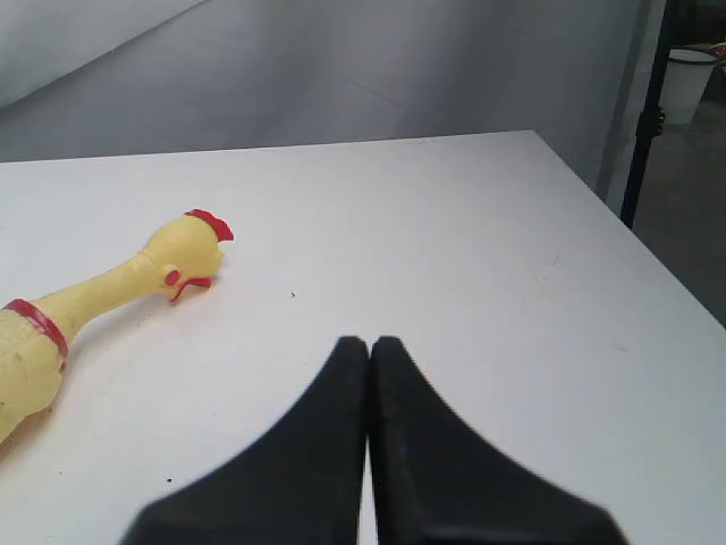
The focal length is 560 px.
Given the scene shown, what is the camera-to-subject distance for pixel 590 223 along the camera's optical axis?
0.522 m

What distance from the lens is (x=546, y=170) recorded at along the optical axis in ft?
2.028

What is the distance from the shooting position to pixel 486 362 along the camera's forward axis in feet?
1.226

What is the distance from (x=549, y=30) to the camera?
873 mm

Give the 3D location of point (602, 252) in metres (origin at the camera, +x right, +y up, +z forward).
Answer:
(0.206, -0.002, 0.480)

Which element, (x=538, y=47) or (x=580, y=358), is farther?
(x=538, y=47)

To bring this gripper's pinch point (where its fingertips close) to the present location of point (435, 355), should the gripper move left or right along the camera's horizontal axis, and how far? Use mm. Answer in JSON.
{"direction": "right", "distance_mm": 48}

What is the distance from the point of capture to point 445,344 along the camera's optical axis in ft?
1.275

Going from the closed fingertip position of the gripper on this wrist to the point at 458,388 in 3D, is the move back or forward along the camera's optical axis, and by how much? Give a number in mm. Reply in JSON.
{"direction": "forward", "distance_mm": 235}

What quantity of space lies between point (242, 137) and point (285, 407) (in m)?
0.680

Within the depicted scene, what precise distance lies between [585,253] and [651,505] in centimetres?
23.5

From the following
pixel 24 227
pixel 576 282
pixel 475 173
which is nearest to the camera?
pixel 576 282

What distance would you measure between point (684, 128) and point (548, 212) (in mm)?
2666

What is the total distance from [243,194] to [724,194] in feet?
7.230

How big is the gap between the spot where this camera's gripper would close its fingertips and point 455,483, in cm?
5.8

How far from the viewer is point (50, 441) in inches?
12.79

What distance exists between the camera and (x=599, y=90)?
92.9 centimetres

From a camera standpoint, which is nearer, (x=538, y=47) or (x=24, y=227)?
(x=24, y=227)

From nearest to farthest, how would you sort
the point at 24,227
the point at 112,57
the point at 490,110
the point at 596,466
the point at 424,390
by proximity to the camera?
the point at 424,390, the point at 596,466, the point at 24,227, the point at 112,57, the point at 490,110

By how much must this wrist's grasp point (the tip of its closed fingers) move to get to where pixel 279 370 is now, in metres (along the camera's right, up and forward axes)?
(-0.056, -0.046, 0.250)

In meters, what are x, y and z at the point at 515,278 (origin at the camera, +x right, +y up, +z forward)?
(0.124, -0.023, 0.452)

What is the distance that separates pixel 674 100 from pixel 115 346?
3051mm

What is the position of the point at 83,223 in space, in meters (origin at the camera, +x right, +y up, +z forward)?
(-0.262, 0.025, 0.531)

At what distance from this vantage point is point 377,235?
51.0 centimetres

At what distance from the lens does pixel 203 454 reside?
31.7 centimetres

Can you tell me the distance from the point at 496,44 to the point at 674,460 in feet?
2.359

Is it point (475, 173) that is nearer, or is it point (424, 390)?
point (424, 390)
